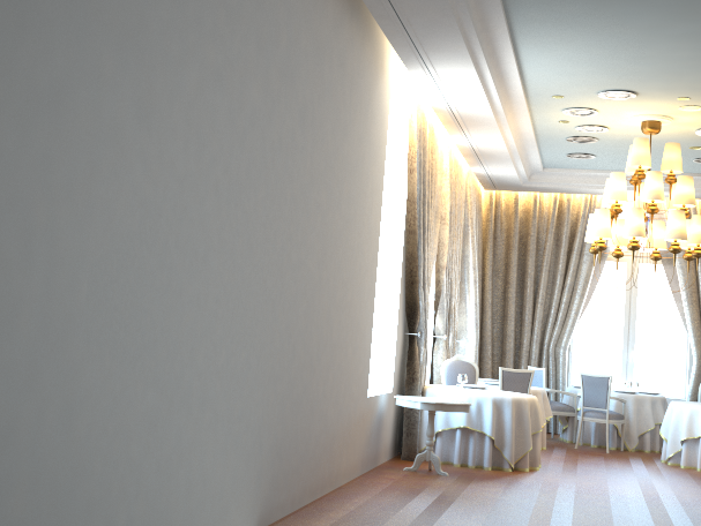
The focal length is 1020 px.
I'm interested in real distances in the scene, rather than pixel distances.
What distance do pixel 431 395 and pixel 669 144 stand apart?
13.9 feet

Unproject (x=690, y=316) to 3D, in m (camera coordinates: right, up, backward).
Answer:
(5.47, -0.86, -17.06)

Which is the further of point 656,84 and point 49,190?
point 656,84

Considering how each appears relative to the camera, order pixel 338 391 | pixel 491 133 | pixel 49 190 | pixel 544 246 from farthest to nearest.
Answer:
pixel 544 246 → pixel 491 133 → pixel 338 391 → pixel 49 190

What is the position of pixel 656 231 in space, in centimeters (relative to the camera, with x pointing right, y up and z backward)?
(384, 41, -1318)

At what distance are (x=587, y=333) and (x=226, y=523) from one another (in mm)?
18866

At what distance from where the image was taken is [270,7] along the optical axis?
6.60m

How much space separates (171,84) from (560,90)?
7.44 metres

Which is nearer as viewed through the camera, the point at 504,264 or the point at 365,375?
the point at 365,375

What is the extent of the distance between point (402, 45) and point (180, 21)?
4.50 m

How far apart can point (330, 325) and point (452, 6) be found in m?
2.83

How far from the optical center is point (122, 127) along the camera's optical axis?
462 centimetres

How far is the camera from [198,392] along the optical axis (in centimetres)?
578

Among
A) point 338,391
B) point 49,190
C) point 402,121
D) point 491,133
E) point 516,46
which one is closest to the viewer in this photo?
point 49,190

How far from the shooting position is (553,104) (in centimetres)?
1242

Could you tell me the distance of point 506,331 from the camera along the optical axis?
1774 cm

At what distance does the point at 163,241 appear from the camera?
5162mm

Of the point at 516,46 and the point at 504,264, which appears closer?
the point at 516,46

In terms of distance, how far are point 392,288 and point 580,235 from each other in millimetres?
6786

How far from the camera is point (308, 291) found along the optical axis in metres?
7.96

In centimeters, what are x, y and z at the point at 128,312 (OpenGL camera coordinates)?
(-105, -23, -482)

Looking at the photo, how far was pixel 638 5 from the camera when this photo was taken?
8.66 metres

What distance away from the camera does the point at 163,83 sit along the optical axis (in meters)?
5.02
